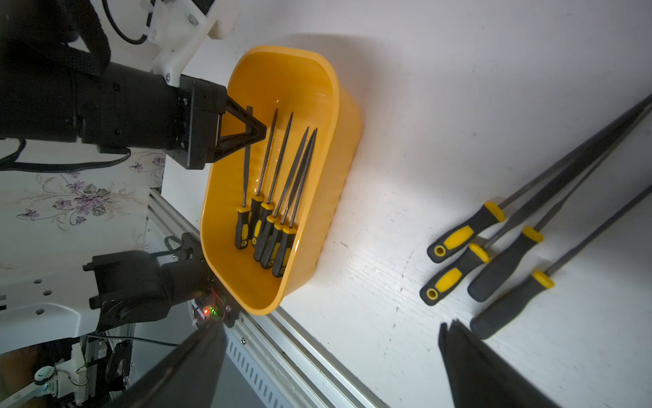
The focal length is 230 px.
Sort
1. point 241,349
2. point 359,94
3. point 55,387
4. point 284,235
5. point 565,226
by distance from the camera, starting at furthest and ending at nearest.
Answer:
point 55,387, point 241,349, point 284,235, point 359,94, point 565,226

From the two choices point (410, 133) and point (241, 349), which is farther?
point (241, 349)

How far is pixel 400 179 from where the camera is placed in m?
0.22

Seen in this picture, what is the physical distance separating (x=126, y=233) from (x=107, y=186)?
0.389 ft

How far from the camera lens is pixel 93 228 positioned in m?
0.51

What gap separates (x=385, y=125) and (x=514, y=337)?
0.19 m

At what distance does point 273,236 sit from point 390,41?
24.0 centimetres

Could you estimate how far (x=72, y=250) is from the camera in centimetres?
49.6

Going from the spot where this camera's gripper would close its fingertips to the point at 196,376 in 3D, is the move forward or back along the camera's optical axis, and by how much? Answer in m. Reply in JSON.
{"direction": "back", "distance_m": 0.017}

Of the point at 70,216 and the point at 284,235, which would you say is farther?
the point at 70,216

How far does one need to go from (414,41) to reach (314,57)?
3.69 inches

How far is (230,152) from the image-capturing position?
232 mm

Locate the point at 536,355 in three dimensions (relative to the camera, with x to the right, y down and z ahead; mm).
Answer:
(148, 101, 162)

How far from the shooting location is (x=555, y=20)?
15.7 cm

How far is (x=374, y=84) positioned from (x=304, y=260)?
0.594 ft

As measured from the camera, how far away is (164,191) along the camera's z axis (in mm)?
517

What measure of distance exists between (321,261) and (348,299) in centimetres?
4.9

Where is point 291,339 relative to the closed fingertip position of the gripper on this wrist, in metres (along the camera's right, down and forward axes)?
(-0.047, 0.117, 0.204)

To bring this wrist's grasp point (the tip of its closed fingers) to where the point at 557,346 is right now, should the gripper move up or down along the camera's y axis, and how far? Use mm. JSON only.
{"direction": "down", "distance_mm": 41}

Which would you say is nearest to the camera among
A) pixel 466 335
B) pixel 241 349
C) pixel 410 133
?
pixel 466 335

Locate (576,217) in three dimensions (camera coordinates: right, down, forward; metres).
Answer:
(0.166, 0.009, 0.152)

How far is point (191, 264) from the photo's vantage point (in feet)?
1.21

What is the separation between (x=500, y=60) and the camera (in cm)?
17.5

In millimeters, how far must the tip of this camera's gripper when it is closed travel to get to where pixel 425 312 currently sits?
147

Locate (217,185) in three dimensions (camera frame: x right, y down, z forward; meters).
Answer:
(-0.144, -0.021, 0.301)

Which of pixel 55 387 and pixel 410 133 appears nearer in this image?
pixel 410 133

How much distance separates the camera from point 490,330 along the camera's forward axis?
0.540 ft
